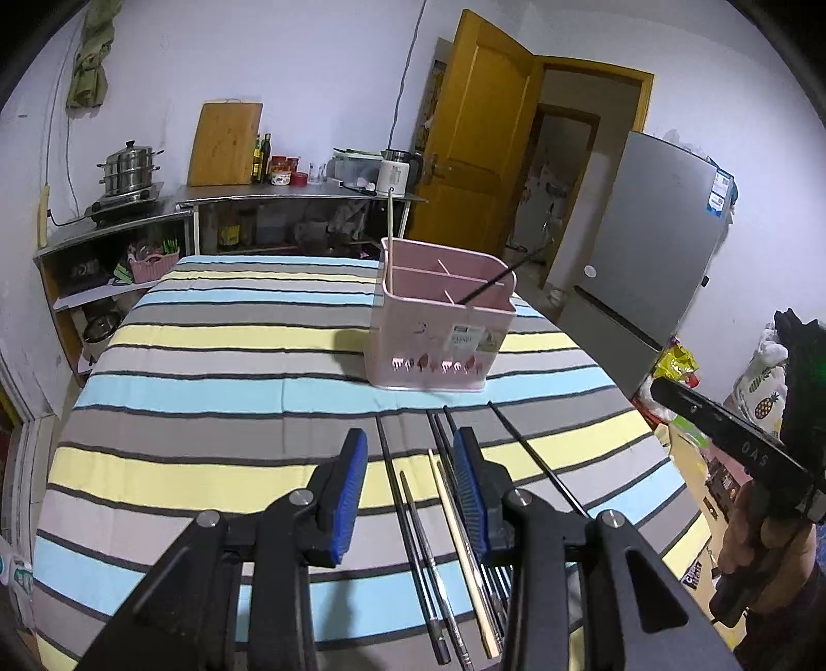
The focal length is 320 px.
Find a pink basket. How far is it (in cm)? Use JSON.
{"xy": [426, 341], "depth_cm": 32.2}
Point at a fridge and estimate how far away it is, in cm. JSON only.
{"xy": [664, 224], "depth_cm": 82.1}
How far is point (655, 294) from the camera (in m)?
0.927
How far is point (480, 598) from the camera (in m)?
0.178
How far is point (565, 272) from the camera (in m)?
2.868
